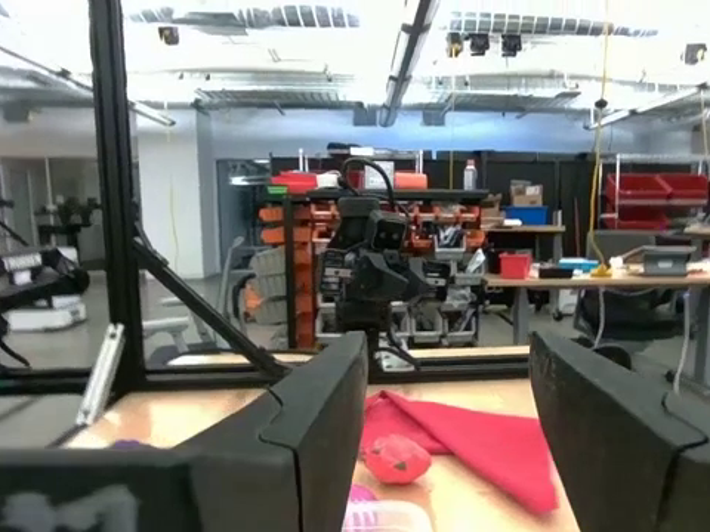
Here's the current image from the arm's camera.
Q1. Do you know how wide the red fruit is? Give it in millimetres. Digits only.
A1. 56

